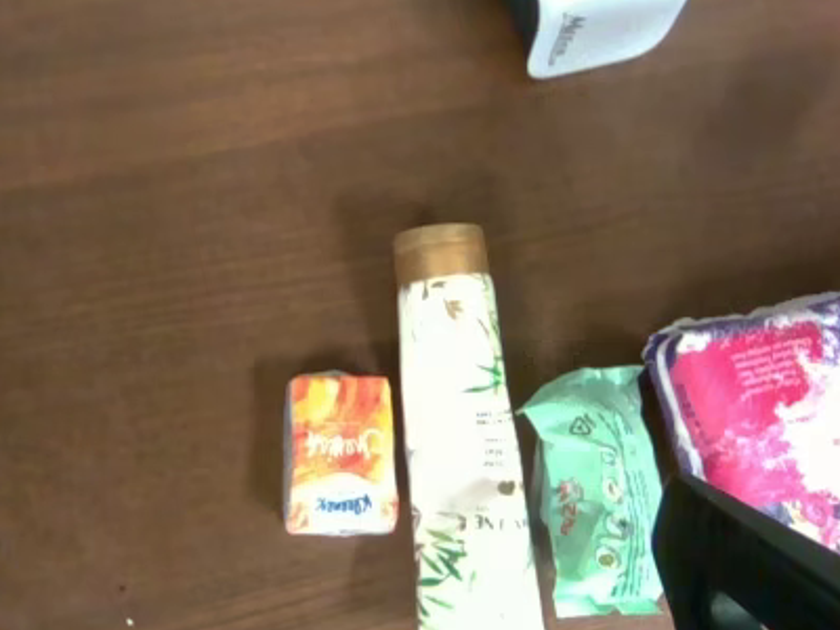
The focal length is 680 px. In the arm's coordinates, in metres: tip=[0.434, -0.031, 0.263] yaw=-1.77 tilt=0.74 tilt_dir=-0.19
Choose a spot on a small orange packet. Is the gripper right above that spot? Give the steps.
Small orange packet: pixel (343, 498)
Going straight down, the gripper lands at: (321, 490)
Gap right in the picture ≈ 0.011 m
Gap up in the picture ≈ -0.004 m
Picture right, in the arm's axes = (cos(yaw), sin(yaw)) = (cos(-1.77), sin(-1.77)) = (-0.198, -0.980)
Picture up, in the arm's axes = (-sin(yaw), cos(yaw)) = (0.980, -0.198)
Move = gap right × picture right + gap up × picture up = 0.011 × (-0.198, -0.980) + (-0.004) × (0.980, -0.198) = (-0.006, -0.010) m
Goal = tip + move = (0.434, -0.031) + (-0.006, -0.010) = (0.428, -0.041) m
Length of the move = √((-0.006)² + (-0.010)²) = 0.012 m
Lined up (within 0.02 m)? 0.012 < 0.02, so yes
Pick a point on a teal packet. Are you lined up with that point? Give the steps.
Teal packet: pixel (599, 484)
Going straight down, the gripper lands at: (321, 490)
Gap right in the picture ≈ 0.128 m
Gap up in the picture ≈ 0.004 m
Picture right, in the arm's axes = (cos(yaw), sin(yaw)) = (cos(-1.77), sin(-1.77)) = (-0.198, -0.980)
Picture up, in the arm's axes = (-sin(yaw), cos(yaw)) = (0.980, -0.198)
Move = gap right × picture right + gap up × picture up = 0.128 × (-0.198, -0.980) + 0.004 × (0.980, -0.198) = (-0.021, -0.126) m
Goal = tip + move = (0.434, -0.031) + (-0.021, -0.126) = (0.413, -0.157) m
Length of the move = √((-0.021)² + (-0.126)²) = 0.128 m
Lined up (within 0.02 m)? 0.128 ≥ 0.02, so no
